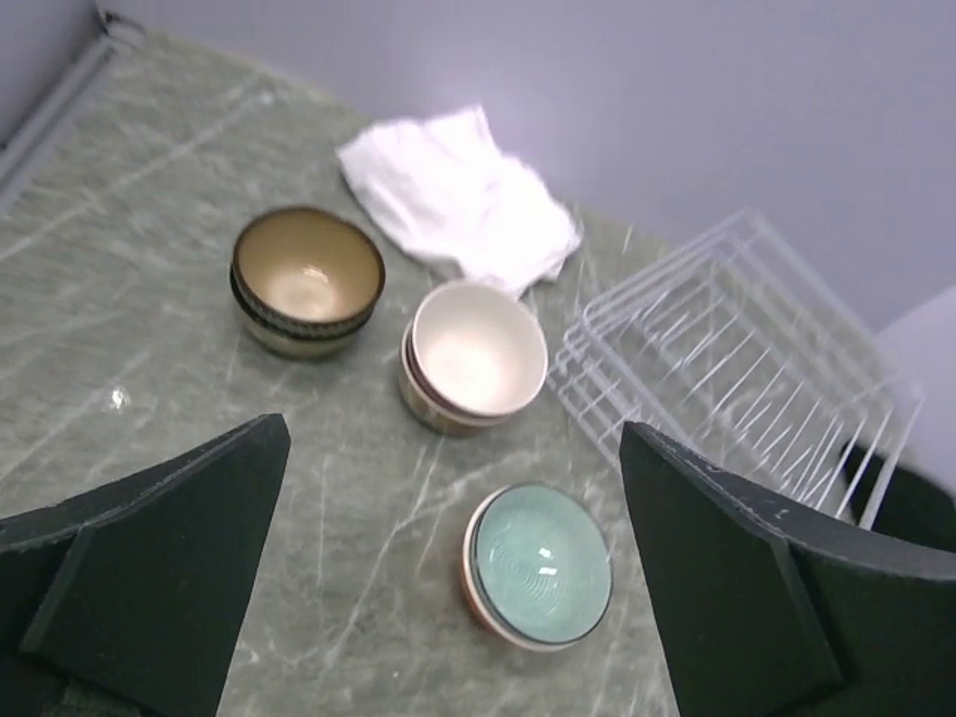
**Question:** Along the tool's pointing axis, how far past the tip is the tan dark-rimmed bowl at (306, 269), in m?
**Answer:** About 0.288 m along the axis.

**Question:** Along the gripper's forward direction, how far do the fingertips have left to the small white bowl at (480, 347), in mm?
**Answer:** Around 258 mm forward.

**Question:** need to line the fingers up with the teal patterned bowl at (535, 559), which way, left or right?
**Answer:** Easy: right.

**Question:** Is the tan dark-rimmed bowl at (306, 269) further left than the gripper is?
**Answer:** Yes.

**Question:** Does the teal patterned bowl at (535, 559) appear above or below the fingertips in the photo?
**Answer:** In the photo, the teal patterned bowl at (535, 559) is below the fingertips.

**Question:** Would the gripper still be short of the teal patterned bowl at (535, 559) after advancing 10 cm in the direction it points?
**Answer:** No.

